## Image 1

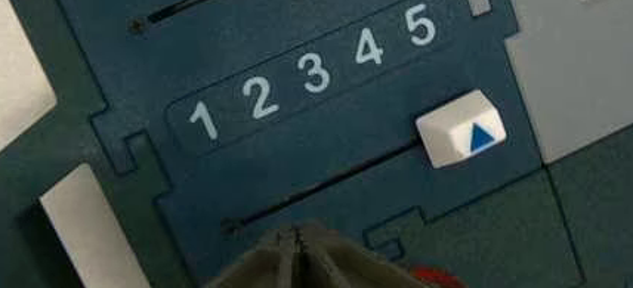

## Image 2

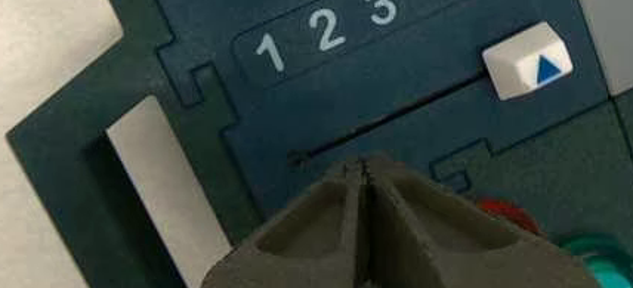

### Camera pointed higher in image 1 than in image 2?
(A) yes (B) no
(A) yes

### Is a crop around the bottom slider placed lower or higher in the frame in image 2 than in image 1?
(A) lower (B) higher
(B) higher

